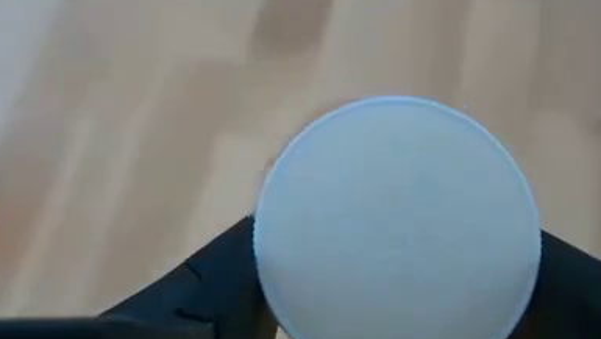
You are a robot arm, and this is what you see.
I'd like the distance from the camera to the surface at 556,83.
a) 306mm
b) 606mm
c) 1202mm
a
Range to the surface at 272,214?
a) 151mm
b) 44mm
c) 24mm
d) 82mm
d
Is the gap between the camera and the surface at 376,197 smaller than 100mm?
a) Yes
b) No
a
Which of these is closer to the viewer: the surface at 2,271 or the surface at 353,192?
a) the surface at 353,192
b) the surface at 2,271
a
The surface at 378,252 — depth?
a) 121mm
b) 52mm
c) 79mm
c
At what distance from the camera does the surface at 245,36 appear?
a) 188mm
b) 104mm
c) 342mm
d) 57mm
c
